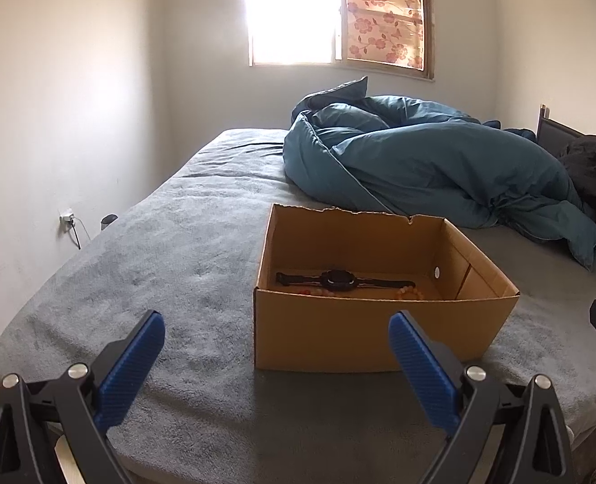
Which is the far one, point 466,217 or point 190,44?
Point 190,44
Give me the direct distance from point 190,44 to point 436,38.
1.89m
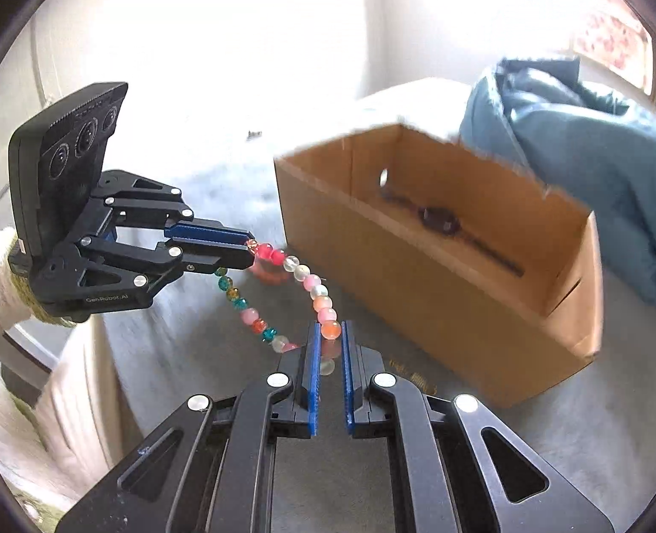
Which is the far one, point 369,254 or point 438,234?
Point 438,234
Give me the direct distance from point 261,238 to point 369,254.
0.16m
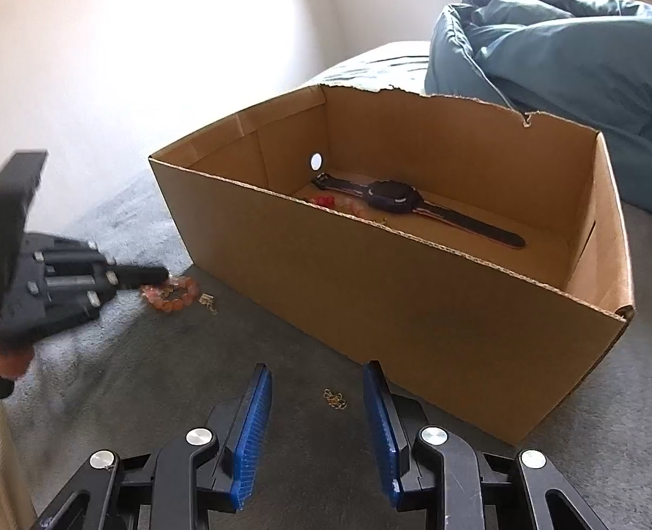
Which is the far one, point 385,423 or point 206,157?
Point 206,157
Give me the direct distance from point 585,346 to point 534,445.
0.10m
